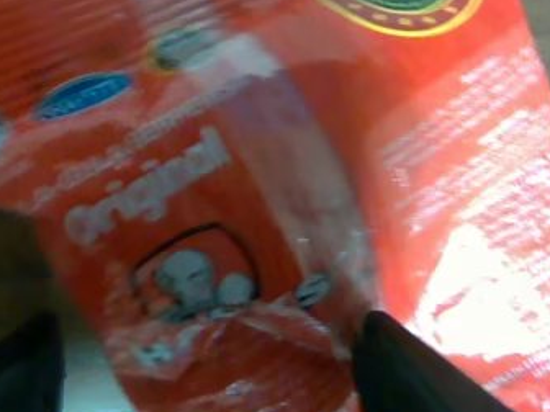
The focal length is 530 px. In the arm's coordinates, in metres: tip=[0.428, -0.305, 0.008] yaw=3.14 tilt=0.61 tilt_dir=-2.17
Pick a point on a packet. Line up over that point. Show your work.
Packet: pixel (202, 64)
Where the gripper would land: (199, 342)
Offset right in the image ≈ -0.005 m
Offset up in the image ≈ 0.048 m
Image right, in the arm's axes = (cos(yaw), sin(yaw)) = (cos(3.14), sin(3.14)) = (-1.000, 0.002)
Image up, in the arm's axes = (-sin(yaw), cos(yaw)) = (-0.002, -1.000)
Move = offset right × image right + offset up × image up = -0.005 × (-1.000, 0.002) + 0.048 × (-0.002, -1.000) = (0.005, -0.048) m
Target = tip + move = (0.428, -0.305) + (0.005, -0.048) = (0.433, -0.353) m
Length of the move = √(0.005² + (-0.048)²) = 0.048 m
Lined up before the move (within 0.02 m)? 0.048 ≥ 0.02, so no
